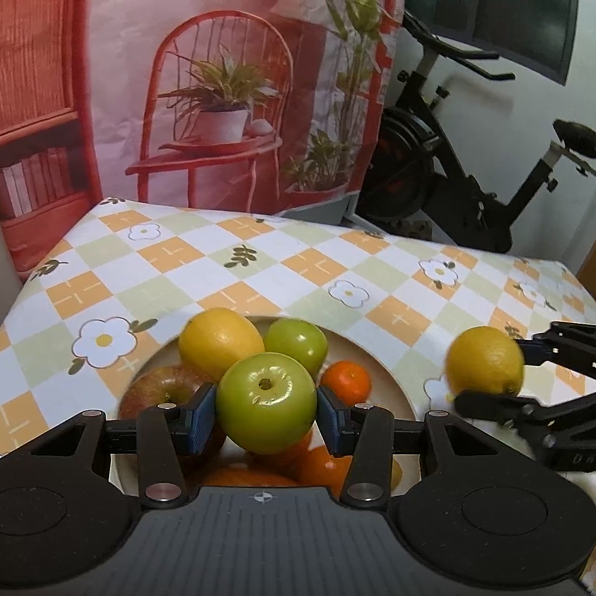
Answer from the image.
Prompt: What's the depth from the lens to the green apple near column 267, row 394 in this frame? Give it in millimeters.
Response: That's 136 millimeters.

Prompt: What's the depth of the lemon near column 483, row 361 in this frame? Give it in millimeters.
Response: That's 175 millimeters.

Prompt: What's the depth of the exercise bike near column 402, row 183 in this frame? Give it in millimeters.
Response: That's 1251 millimeters.

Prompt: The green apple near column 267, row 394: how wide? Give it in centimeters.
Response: 4.4 centimeters

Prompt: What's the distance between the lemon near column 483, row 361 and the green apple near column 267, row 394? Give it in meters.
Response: That's roughly 0.137 meters.

